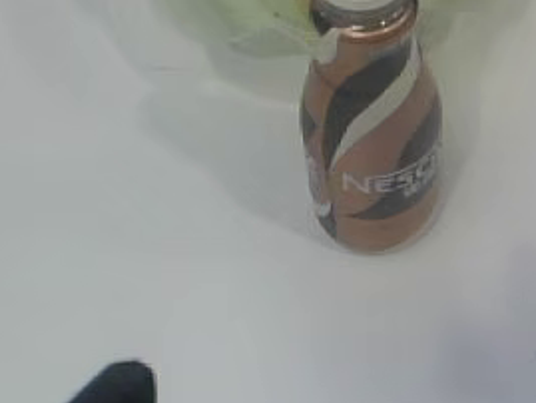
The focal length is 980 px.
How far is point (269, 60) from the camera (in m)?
0.497
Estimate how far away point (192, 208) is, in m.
0.451
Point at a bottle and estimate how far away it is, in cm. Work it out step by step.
Pixel: (373, 104)
Endpoints: (307, 80), (433, 80)
Apparent size = 433 - 307 = 126 px
Real size ~ 4.7 cm
Depth = focal length * real size / apparent size = 980 * 4.7 / 126 = 36.6 cm
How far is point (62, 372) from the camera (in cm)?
41.2
